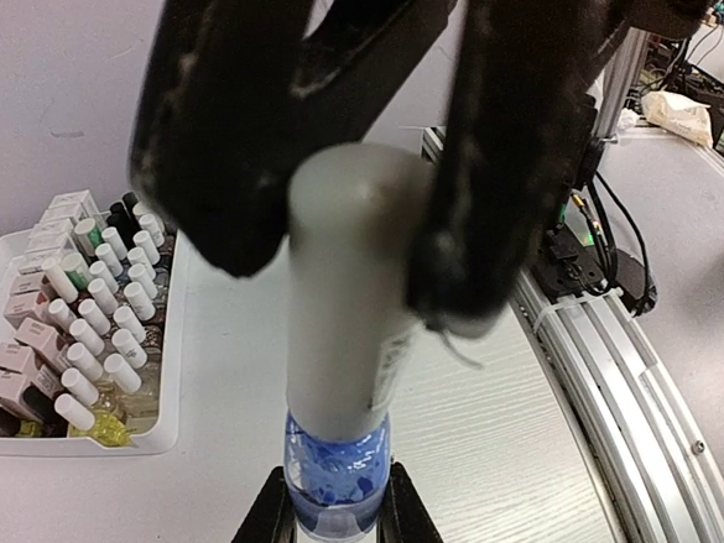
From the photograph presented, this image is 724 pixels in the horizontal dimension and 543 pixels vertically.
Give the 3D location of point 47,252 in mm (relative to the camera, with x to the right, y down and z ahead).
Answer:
(-283, -16, 307)

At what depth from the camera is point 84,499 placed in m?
0.237

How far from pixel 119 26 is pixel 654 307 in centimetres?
61.4

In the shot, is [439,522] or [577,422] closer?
[439,522]

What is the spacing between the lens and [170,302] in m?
0.324

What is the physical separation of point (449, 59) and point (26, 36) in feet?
1.616

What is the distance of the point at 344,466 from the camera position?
61 mm

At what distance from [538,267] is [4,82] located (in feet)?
1.999

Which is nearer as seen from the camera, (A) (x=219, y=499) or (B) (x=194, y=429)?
(A) (x=219, y=499)

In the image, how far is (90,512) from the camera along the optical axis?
0.231 metres

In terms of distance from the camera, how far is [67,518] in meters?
0.223

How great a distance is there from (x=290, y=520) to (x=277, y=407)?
0.245 m

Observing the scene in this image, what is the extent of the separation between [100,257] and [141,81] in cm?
20.9

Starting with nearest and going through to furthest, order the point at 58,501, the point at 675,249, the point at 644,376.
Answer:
the point at 58,501 < the point at 644,376 < the point at 675,249

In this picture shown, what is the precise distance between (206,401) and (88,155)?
0.340 m

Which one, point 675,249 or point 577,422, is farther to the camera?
point 675,249

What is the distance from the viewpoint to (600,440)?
272mm

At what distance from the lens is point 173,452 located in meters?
0.272

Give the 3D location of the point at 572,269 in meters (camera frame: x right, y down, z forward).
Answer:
(0.199, -0.002, 0.366)

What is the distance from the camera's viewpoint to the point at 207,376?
318mm

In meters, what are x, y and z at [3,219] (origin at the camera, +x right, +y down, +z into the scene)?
(-0.497, -0.072, 0.433)

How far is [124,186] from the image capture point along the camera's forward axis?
0.464 m

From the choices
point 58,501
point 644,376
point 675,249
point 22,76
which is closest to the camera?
point 58,501
